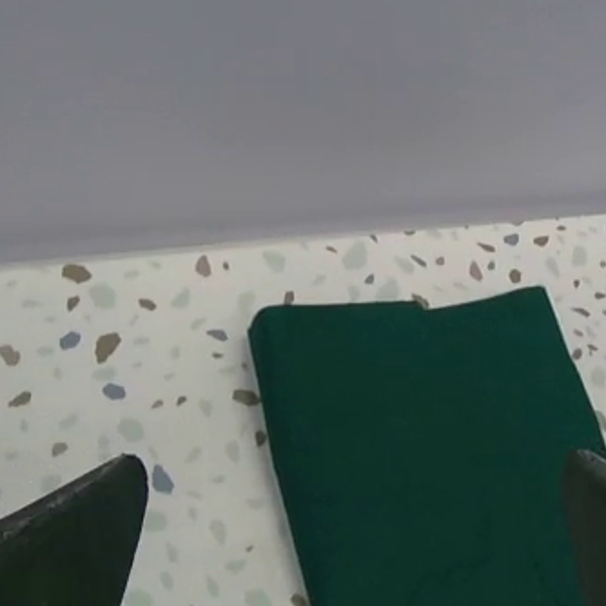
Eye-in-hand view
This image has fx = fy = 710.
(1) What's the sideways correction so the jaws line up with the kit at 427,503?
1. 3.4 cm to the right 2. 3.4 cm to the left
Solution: 1
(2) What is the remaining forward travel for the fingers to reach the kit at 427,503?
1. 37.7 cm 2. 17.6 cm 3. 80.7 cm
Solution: 2
